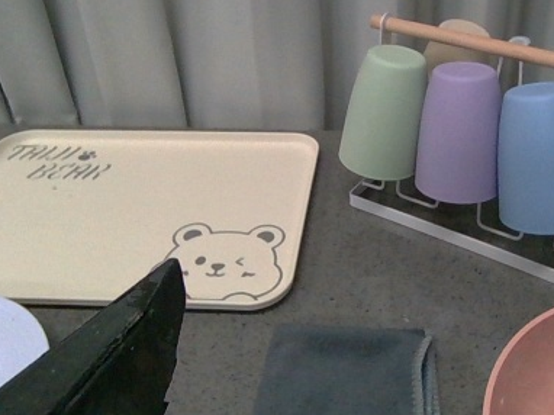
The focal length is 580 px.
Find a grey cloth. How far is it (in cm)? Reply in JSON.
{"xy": [341, 407], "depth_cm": 38.3}
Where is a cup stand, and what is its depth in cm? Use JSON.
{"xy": [479, 244], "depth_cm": 52.7}
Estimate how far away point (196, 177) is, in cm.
64.4
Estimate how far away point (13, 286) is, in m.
0.496
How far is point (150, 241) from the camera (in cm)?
54.4
